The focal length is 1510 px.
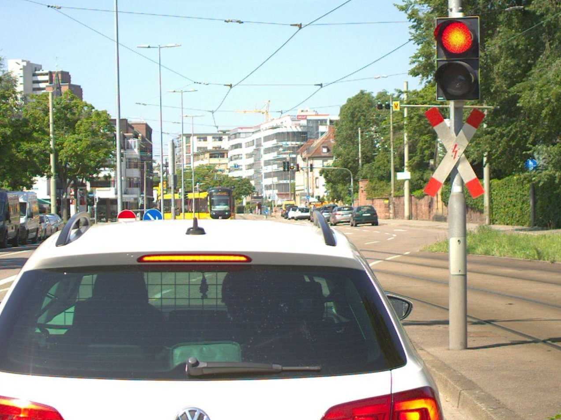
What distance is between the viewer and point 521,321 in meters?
17.5

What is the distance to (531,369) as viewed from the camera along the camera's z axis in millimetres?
12162

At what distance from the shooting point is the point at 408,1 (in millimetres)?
63370

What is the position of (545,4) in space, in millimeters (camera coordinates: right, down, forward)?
(10456, -8081, 60196)

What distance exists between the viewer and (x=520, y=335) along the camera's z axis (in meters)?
15.5

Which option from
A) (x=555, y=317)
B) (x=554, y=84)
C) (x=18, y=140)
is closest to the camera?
(x=555, y=317)

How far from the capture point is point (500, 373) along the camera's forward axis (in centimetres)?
1199

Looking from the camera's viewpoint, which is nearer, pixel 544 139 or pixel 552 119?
pixel 552 119

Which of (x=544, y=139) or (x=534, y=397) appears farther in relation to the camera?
(x=544, y=139)

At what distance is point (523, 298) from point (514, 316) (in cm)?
357

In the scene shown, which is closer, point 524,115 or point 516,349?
point 516,349

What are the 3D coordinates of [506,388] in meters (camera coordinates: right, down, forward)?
(1.65, 1.30, 11.06)

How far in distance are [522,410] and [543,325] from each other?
7002mm

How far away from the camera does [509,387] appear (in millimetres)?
11150

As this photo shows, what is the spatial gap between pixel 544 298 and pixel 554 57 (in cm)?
3577

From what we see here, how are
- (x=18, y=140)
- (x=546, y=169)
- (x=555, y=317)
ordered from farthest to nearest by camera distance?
(x=18, y=140), (x=546, y=169), (x=555, y=317)

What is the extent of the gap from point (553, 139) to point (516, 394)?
54.1 m

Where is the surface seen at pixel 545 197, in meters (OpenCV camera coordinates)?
(12.04, -0.56, 69.22)

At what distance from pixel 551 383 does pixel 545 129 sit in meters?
50.7

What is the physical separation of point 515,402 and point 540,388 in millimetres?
849

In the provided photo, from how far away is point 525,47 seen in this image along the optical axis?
58.8 metres

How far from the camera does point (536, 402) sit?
10275 millimetres

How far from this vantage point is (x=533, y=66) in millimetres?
61612
